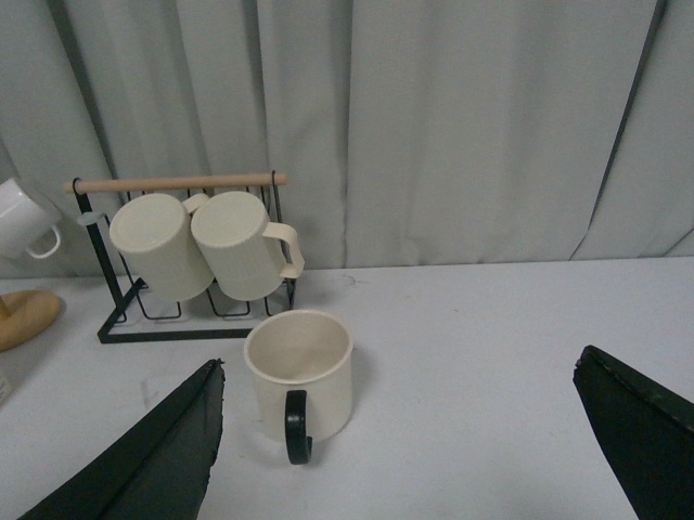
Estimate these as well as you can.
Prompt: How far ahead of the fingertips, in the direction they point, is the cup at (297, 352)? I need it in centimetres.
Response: Estimated 25.8 cm.

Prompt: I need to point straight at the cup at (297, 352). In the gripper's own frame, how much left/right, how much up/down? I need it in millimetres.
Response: Move 59 mm left and 225 mm down.

